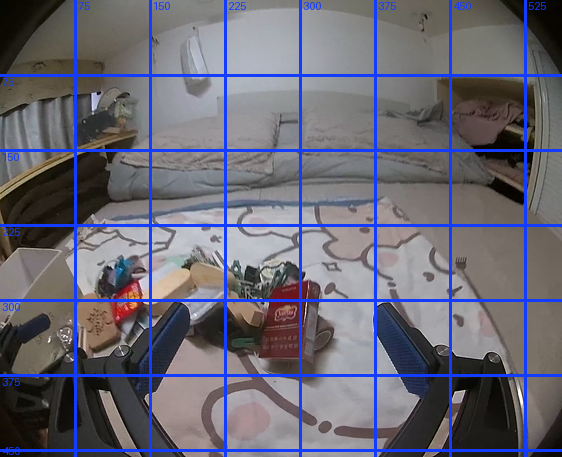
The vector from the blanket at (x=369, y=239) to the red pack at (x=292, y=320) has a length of 28.6 cm.
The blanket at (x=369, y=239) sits 42.6 cm from the camera.
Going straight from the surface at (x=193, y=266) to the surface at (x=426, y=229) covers 52.9 cm.
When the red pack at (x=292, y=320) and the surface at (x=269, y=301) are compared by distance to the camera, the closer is the red pack at (x=292, y=320).
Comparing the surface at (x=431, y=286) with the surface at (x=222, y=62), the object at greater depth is the surface at (x=222, y=62).
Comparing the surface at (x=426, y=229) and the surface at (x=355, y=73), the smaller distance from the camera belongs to the surface at (x=426, y=229).
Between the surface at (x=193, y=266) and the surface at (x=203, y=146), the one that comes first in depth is the surface at (x=193, y=266).
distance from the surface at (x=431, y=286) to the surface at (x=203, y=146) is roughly 90.0 cm
